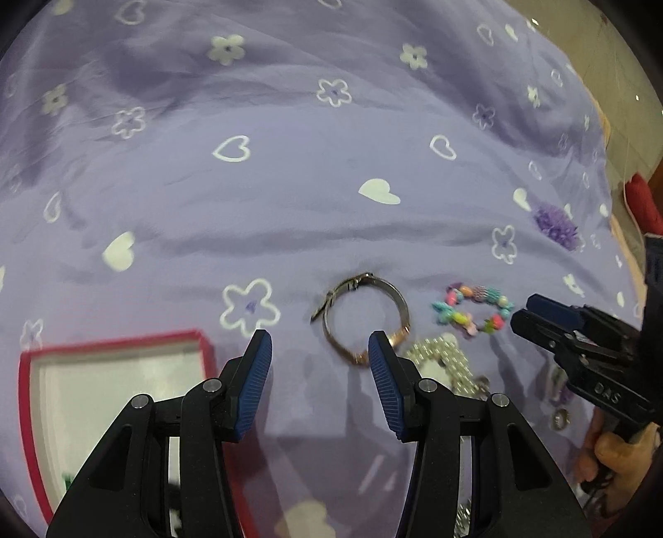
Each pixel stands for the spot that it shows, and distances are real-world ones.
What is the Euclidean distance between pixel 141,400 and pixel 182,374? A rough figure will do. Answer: 90mm.
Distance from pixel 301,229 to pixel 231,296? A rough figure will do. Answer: 73mm.
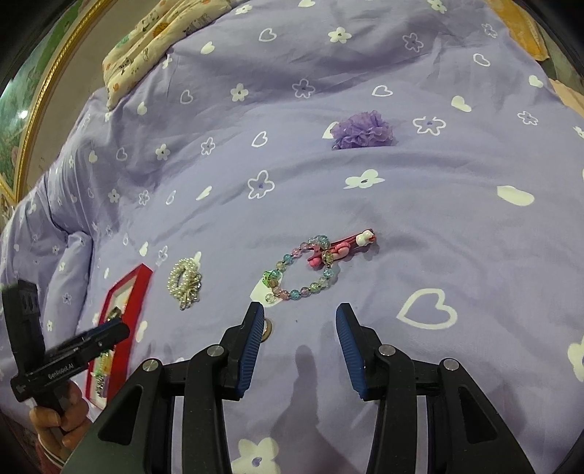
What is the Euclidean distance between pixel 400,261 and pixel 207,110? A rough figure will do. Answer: 505mm.
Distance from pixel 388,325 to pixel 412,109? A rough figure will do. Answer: 309mm.
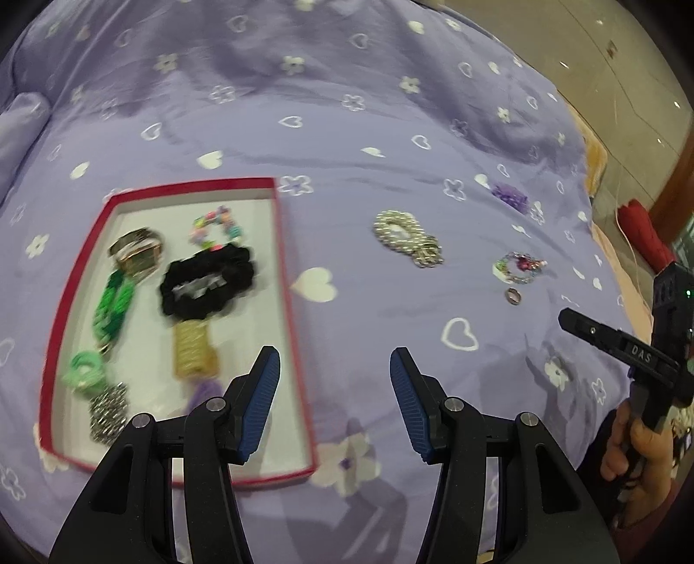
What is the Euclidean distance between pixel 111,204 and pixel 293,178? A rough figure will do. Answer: 240mm.
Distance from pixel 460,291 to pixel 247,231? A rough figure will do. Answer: 231mm.
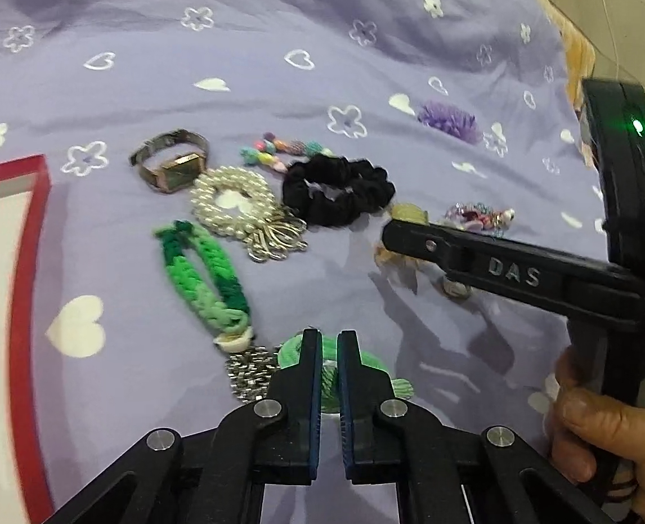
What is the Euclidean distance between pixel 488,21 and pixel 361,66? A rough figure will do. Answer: 311mm.
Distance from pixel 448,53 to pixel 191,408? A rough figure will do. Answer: 606mm.
